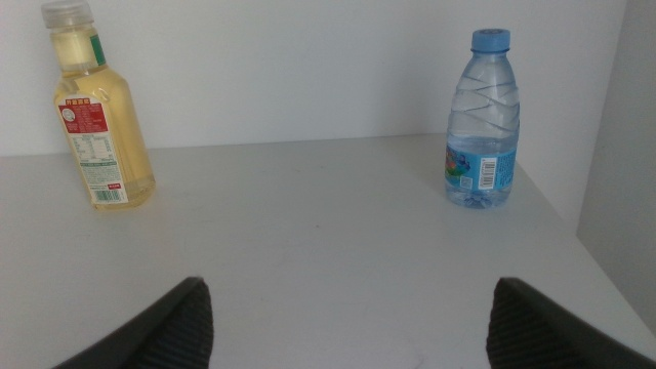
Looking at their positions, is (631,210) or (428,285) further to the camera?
(631,210)

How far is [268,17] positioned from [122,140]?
0.228 m

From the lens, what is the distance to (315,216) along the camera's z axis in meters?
0.473

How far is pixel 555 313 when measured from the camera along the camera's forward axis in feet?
0.310

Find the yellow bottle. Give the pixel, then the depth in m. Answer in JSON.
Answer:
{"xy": [100, 122], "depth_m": 0.452}

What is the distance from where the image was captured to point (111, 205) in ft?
1.637

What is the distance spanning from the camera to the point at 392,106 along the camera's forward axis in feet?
2.044

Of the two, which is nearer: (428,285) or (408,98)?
(428,285)

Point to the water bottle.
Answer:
[482, 122]

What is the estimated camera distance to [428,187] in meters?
0.516

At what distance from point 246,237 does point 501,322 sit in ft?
1.169

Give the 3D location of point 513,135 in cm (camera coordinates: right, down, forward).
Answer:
(17.0, -4.4, 42.7)

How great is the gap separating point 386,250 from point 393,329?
9.5cm

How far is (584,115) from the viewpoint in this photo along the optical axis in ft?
2.011

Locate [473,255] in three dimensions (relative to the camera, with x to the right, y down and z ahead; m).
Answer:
(0.126, 0.063, 0.404)

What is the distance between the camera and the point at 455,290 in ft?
1.199

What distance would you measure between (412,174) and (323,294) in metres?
0.227

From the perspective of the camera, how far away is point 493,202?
451 millimetres

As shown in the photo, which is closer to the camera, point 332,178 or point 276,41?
point 332,178
